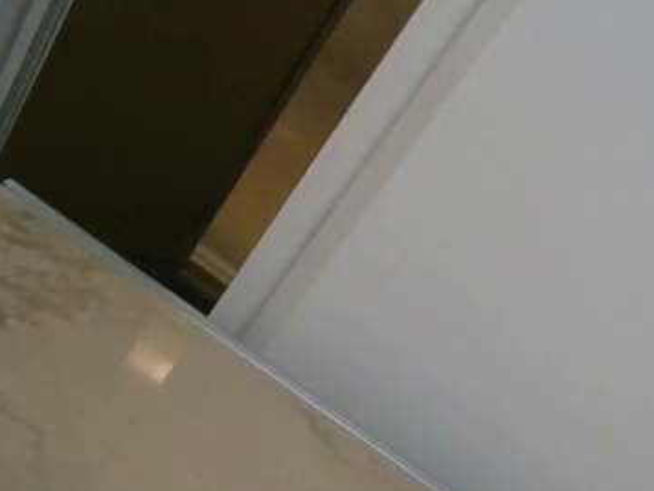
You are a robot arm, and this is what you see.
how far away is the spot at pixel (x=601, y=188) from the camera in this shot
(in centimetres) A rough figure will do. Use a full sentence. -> The spot at pixel (x=601, y=188) has a depth from the camera of 60 cm.
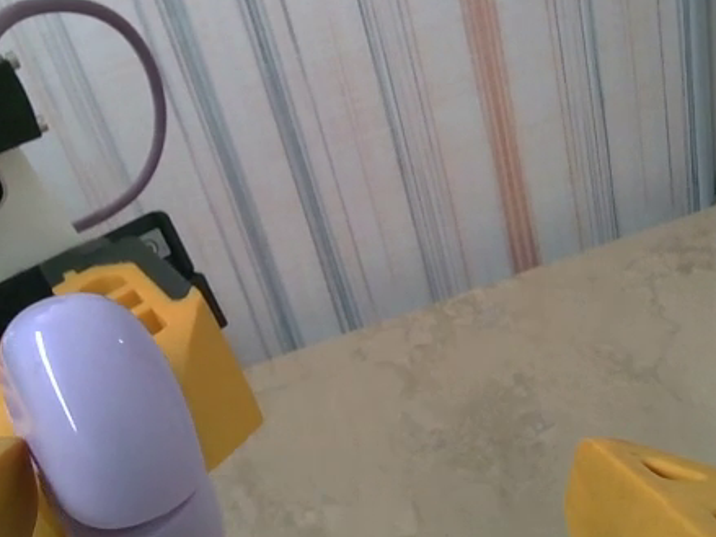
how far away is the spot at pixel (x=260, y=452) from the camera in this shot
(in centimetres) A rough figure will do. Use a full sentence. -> The spot at pixel (x=260, y=452) has a depth from the camera of 58 cm.
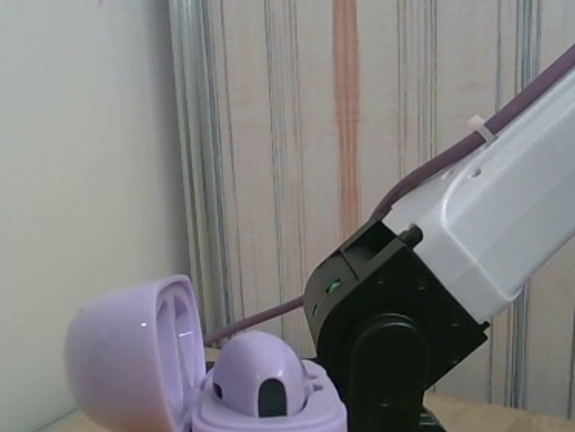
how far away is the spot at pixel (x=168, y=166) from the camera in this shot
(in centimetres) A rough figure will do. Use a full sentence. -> The spot at pixel (x=168, y=166) has a depth from the camera of 98 cm.
